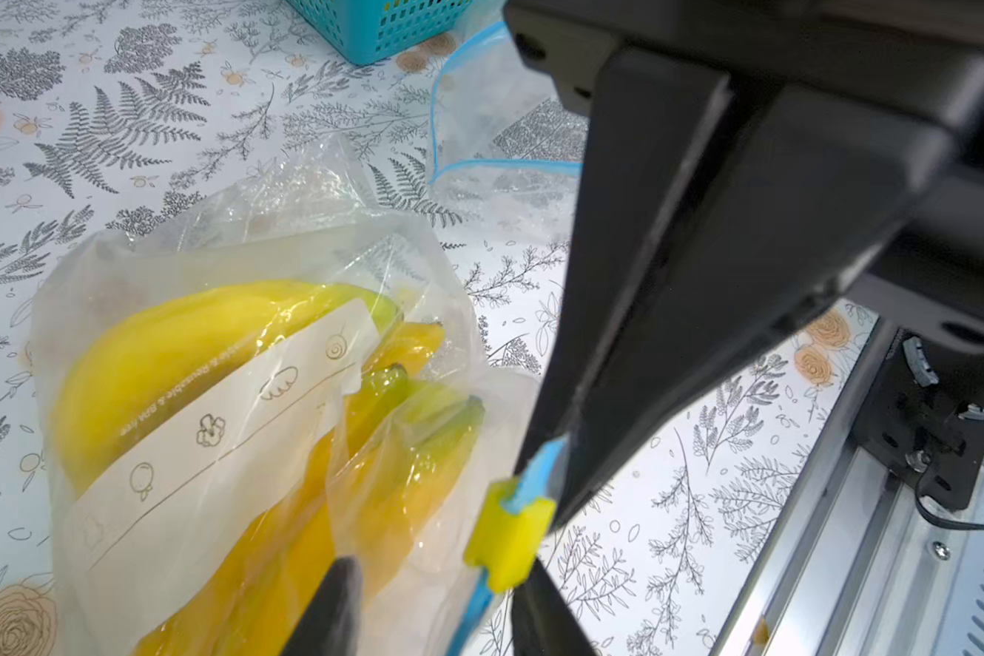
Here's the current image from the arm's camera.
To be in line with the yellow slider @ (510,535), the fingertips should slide 1.4 centimetres right.
